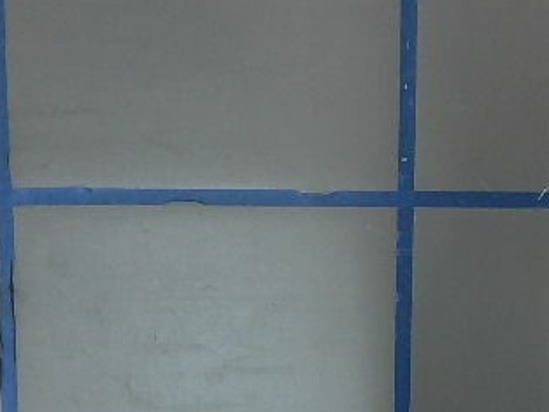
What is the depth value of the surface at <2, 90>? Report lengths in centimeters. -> about 51 cm
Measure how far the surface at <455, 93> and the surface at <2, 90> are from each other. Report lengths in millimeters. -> about 268 mm
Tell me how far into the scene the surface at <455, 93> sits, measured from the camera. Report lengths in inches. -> about 19 in
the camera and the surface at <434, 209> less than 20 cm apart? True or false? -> false
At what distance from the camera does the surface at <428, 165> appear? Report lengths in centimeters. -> about 48 cm
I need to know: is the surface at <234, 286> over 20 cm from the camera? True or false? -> true
